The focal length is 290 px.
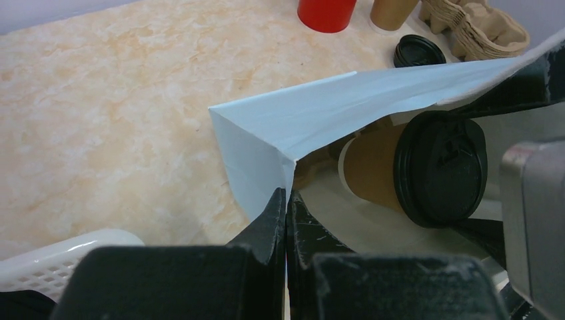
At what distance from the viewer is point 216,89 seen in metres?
0.452

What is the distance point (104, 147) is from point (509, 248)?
0.435m

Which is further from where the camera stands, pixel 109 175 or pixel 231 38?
pixel 231 38

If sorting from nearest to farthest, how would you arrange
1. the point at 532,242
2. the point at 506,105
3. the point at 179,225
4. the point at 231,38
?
the point at 532,242 < the point at 506,105 < the point at 179,225 < the point at 231,38

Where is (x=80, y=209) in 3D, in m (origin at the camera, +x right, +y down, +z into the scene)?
(-0.248, 0.060, 0.343)

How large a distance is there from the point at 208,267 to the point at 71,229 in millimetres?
392

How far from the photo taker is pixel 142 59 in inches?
18.12

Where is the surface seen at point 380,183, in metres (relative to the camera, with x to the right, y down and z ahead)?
(0.071, 0.018, 0.221)

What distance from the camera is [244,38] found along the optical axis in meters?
0.511

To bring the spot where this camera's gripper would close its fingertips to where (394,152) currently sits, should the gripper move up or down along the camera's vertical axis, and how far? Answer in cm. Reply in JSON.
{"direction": "up", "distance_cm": 2.5}

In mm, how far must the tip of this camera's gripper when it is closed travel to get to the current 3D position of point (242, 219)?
229

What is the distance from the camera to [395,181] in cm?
20.1

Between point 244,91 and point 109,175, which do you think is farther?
point 244,91

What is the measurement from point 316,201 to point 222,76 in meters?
0.267

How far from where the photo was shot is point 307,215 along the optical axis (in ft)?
0.353

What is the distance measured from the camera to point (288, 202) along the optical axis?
12.5 centimetres

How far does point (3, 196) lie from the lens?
33.9 centimetres

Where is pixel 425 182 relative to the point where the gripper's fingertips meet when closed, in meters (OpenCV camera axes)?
(0.093, -0.004, 0.044)

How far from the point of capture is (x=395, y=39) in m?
0.564

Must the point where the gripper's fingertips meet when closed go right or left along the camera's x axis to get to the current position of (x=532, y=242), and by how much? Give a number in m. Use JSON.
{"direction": "right", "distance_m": 0.054}

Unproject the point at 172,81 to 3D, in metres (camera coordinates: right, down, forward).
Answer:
(-0.180, -0.122, 0.448)

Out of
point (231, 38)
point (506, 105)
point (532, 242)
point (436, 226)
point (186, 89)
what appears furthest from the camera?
point (231, 38)

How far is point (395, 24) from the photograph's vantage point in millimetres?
547

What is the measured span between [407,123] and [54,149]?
0.425 m

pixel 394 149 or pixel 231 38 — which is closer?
pixel 394 149

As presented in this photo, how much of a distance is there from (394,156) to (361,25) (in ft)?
1.502
